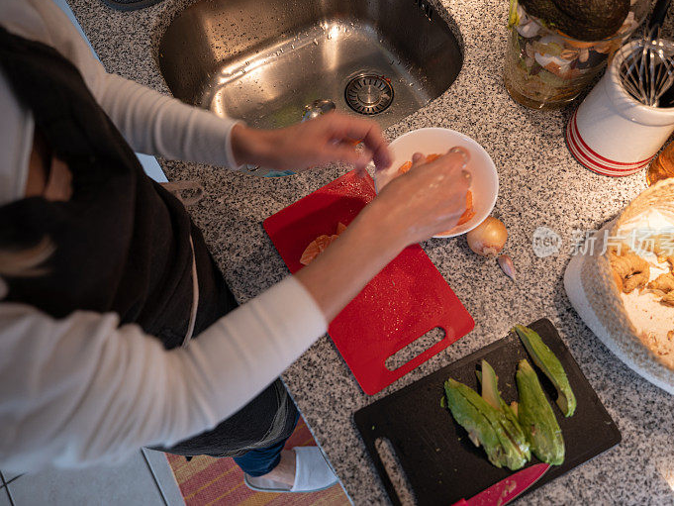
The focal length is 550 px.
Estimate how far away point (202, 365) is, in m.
0.465
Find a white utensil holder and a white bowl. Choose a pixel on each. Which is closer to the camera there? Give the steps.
White utensil holder: at (623, 125), depth ≈ 63.0 cm
White bowl: at (441, 147), depth ≈ 70.9 cm
Depths: 63.0 < 70.9
Closer: white utensil holder
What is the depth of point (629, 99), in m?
0.603
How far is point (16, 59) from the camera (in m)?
0.445
